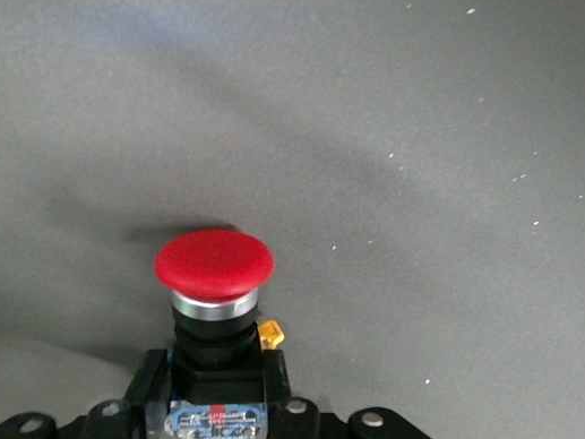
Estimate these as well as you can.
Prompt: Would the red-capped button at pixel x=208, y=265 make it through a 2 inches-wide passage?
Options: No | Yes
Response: Yes

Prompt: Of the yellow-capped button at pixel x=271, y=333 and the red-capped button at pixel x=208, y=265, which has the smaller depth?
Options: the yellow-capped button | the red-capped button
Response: the red-capped button

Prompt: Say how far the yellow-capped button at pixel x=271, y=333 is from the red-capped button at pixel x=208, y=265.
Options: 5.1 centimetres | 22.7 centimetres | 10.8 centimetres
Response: 5.1 centimetres

